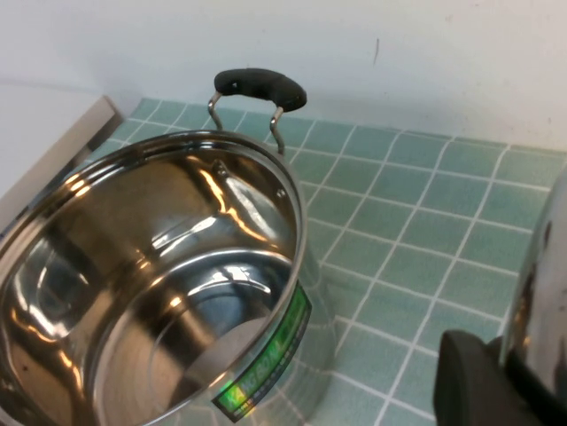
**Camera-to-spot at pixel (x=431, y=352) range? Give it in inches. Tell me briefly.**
Roughly 14.7in from the viewpoint.

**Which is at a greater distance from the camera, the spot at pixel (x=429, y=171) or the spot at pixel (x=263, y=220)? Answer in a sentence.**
It would be the spot at pixel (x=429, y=171).

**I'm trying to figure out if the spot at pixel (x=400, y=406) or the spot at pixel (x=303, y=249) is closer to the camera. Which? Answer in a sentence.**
The spot at pixel (x=303, y=249) is closer to the camera.

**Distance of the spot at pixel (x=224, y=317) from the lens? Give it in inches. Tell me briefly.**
Maybe 17.4in.

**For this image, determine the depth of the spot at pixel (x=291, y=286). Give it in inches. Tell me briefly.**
About 11.4in from the camera.

